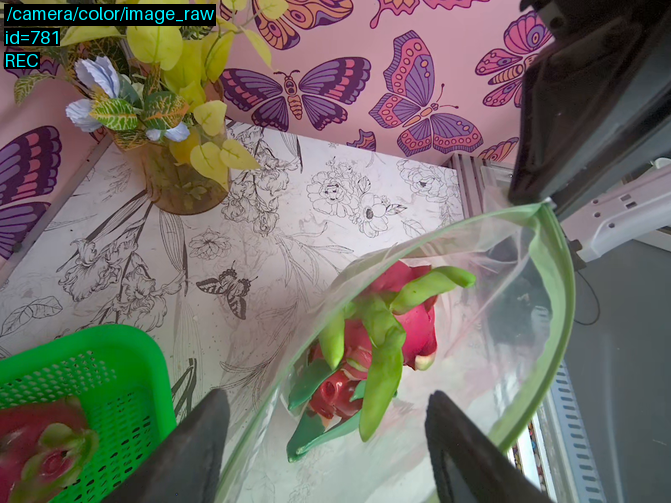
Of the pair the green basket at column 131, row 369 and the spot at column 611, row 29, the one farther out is the green basket at column 131, row 369.
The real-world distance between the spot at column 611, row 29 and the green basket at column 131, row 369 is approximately 454 mm.
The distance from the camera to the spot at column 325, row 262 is 479 mm.
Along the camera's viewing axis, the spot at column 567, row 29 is 131 mm out.
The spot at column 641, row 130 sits 105 mm from the camera.
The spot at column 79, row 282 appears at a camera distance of 393 mm.
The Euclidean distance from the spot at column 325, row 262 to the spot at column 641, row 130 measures 400 mm.
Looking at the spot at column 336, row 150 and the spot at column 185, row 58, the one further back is the spot at column 336, row 150.
